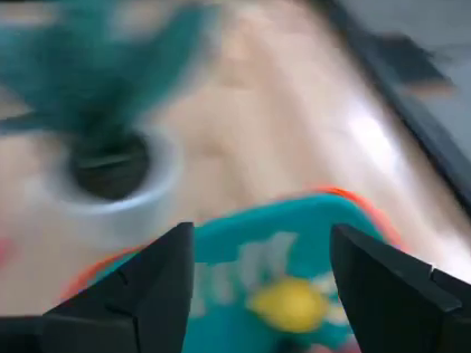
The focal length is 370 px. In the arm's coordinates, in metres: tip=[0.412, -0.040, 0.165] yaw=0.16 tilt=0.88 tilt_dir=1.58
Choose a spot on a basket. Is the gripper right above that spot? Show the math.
Basket: pixel (251, 255)
Where the gripper would land: (203, 327)
Offset right in the picture ≈ 0.033 m
Offset up in the picture ≈ 0.051 m
Picture right, in the arm's axes = (cos(yaw), sin(yaw)) = (cos(0.16), sin(0.16)) = (0.987, 0.159)
Picture up, in the arm's axes = (-sin(yaw), cos(yaw)) = (-0.159, 0.987)
Move = offset right · picture right + offset up · picture up = 0.033 · (0.987, 0.159) + 0.051 · (-0.159, 0.987) = (0.024, 0.056) m
Goal = tip + move = (0.412, -0.040) + (0.024, 0.056) = (0.436, 0.016) m
Distance to move = √(0.024² + 0.056²) = 0.061 m
Lined up (within 0.02 m)? 0.061 ≥ 0.02, so no
